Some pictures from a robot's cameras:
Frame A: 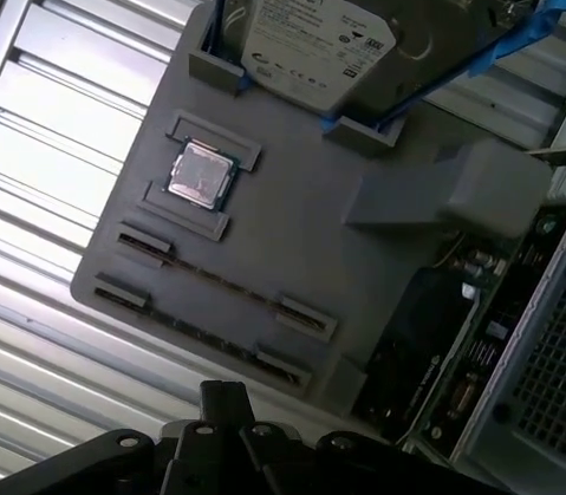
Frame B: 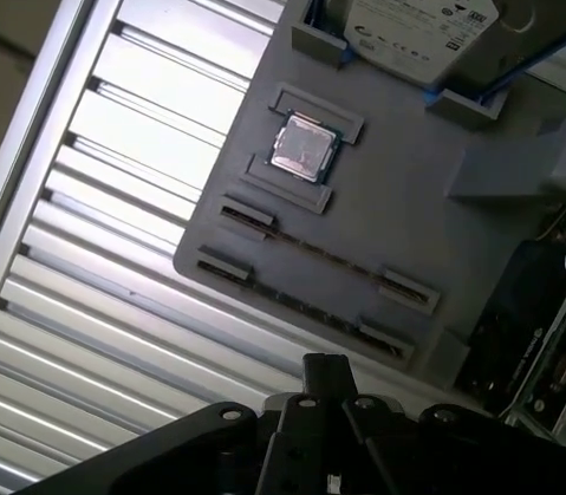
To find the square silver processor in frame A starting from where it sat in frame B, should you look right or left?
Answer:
left
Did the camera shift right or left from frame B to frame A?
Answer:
right
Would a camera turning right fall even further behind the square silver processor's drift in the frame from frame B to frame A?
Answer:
yes
